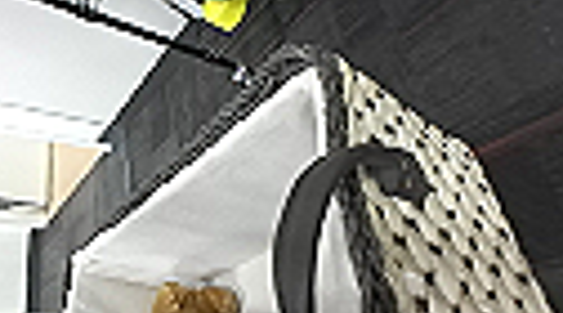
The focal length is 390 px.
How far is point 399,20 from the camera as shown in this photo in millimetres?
737

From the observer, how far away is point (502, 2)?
24.32 inches

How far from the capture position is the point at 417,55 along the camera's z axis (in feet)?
2.299

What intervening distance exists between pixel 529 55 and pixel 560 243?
0.838ft

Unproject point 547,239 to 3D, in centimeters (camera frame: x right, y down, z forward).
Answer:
(33.7, 10.6, 53.3)

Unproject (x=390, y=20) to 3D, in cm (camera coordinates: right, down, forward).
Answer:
(20.1, -25.3, 75.2)

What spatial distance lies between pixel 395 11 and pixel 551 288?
1.654 ft

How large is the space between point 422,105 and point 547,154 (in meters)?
0.195

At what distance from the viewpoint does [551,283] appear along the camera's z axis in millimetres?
523

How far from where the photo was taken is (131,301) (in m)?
0.480

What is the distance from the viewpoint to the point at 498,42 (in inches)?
24.12

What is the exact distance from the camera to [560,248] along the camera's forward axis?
0.522m

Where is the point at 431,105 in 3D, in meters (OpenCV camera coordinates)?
(0.244, -0.084, 0.671)

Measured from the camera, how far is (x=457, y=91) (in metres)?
0.643

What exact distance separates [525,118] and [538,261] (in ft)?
0.627

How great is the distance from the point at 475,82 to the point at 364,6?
286 millimetres

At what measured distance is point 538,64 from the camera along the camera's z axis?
1.877 feet
